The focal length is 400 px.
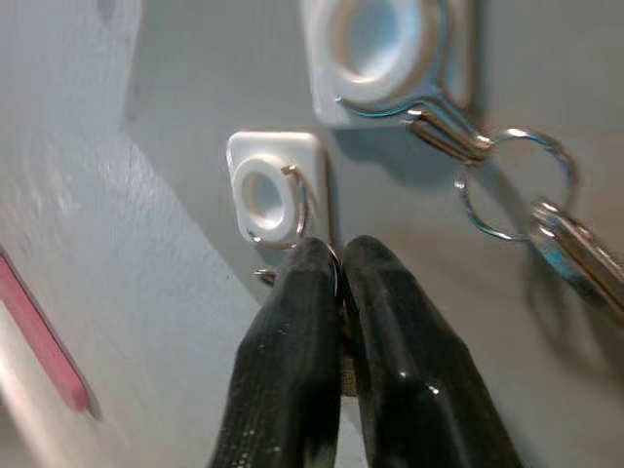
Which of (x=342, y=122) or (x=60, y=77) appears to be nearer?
(x=342, y=122)

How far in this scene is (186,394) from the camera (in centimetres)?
26.9

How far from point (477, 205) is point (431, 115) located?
2.4 centimetres

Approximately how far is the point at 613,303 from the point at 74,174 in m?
0.294

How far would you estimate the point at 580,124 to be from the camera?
0.076 meters

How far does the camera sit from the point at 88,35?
7.68 inches

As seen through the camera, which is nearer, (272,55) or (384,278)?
(384,278)

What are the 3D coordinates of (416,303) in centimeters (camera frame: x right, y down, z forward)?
(1.9, 1.3, 7.0)

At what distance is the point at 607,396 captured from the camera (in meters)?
0.092

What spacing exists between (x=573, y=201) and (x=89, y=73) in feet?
0.743

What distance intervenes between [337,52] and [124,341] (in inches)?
11.90

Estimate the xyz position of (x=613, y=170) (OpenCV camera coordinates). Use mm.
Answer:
(58, -11, 74)

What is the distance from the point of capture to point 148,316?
266mm

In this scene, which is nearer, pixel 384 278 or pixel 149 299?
pixel 384 278

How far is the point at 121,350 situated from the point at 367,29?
0.330 meters

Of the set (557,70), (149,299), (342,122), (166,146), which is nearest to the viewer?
(557,70)

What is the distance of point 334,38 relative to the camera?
3.74 inches

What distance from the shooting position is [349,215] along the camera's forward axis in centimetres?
12.2

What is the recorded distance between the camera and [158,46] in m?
0.159

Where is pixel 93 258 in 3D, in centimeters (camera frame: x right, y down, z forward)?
(-16.5, 2.3, 29.7)

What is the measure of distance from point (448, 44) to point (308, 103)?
45 millimetres

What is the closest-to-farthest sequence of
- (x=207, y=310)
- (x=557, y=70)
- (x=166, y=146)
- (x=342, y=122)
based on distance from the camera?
(x=557, y=70), (x=342, y=122), (x=166, y=146), (x=207, y=310)

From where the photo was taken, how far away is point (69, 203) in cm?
28.9
